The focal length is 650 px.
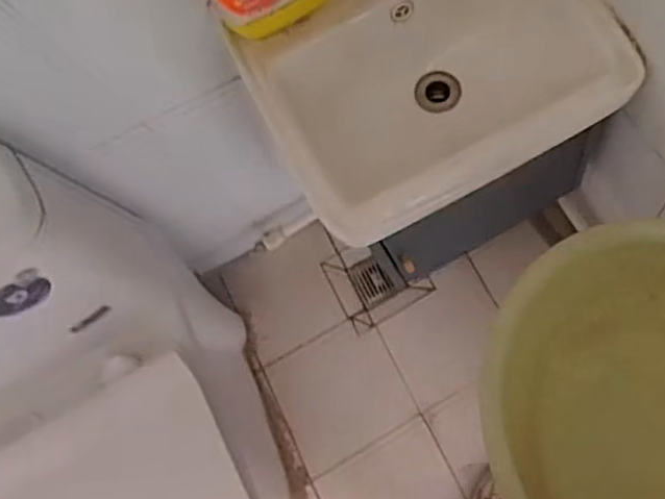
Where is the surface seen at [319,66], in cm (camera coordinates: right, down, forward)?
(-1.4, -23.6, 84.0)

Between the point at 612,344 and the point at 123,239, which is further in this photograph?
the point at 123,239

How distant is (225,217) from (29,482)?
0.495 metres

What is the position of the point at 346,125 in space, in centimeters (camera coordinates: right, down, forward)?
(2.2, -16.6, 87.1)

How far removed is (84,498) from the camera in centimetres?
115.9

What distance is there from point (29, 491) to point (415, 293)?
2.413 feet

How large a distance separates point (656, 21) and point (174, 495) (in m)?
1.046

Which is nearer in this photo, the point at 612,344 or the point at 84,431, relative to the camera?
the point at 612,344

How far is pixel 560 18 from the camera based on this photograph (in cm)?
75.1

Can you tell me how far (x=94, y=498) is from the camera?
3.826ft

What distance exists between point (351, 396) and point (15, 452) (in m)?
0.604

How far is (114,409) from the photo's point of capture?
3.773 feet

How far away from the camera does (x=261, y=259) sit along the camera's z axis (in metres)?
1.528

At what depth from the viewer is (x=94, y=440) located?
1152 mm

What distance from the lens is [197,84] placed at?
3.934ft

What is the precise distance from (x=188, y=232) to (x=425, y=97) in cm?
55.2

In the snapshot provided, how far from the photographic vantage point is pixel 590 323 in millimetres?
720

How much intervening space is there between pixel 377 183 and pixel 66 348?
52.0cm

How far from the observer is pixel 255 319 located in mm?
1520

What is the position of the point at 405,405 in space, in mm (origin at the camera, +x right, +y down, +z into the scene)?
(166, 325, 1433)
